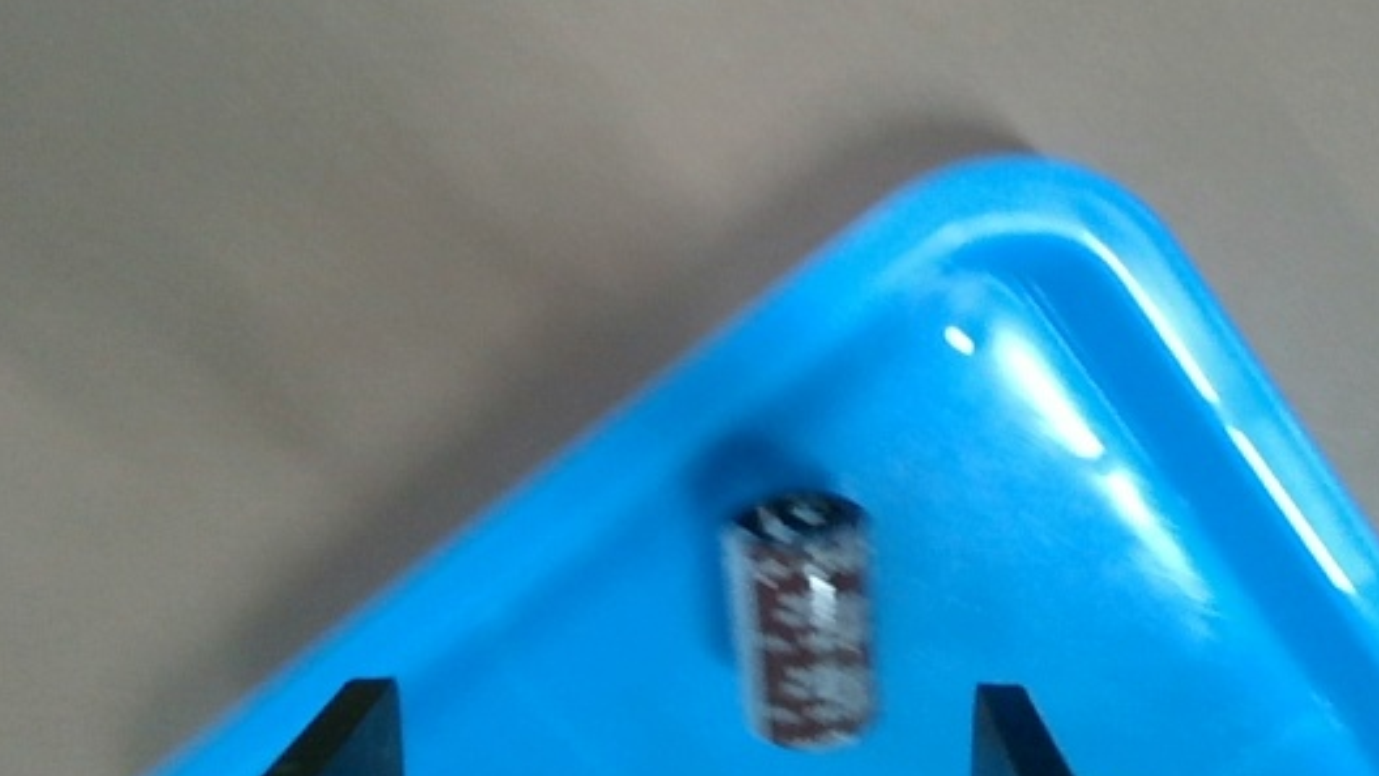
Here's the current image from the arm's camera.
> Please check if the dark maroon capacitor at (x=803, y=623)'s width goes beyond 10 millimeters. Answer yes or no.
yes
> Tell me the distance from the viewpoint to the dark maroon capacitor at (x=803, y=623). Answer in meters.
~0.202 meters
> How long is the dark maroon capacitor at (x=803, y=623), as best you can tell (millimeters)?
~52 millimeters
